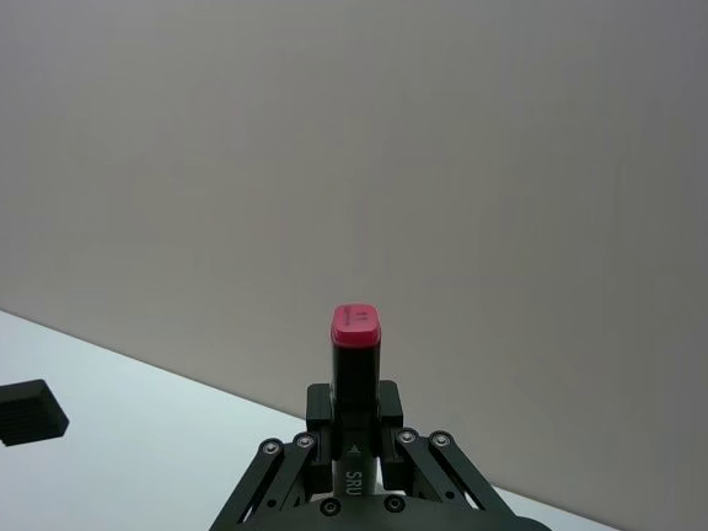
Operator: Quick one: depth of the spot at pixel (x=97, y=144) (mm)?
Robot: Maybe 495 millimeters.
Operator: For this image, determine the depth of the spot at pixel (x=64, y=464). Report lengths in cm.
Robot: I'd estimate 40.6 centimeters.
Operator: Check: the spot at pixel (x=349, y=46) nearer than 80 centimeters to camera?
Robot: Yes
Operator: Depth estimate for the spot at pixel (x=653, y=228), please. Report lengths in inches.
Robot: Depth: 11.3 inches.
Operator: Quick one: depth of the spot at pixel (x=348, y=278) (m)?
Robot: That's 0.403 meters.
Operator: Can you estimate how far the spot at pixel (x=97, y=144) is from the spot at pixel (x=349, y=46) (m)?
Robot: Estimated: 0.309 meters.
